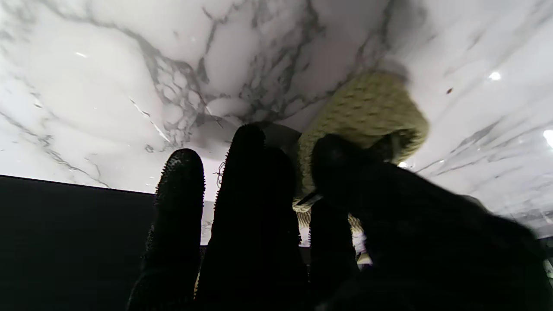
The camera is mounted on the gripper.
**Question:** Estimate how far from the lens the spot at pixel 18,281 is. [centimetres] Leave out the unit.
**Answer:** 13.0

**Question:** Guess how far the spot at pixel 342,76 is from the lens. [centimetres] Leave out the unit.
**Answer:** 10.4

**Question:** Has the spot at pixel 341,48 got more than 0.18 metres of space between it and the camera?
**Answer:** No.

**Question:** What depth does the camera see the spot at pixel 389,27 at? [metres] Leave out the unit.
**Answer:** 0.086

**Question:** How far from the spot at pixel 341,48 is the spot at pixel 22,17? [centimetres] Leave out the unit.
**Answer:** 10.8

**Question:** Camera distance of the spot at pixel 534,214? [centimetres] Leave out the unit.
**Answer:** 37.6

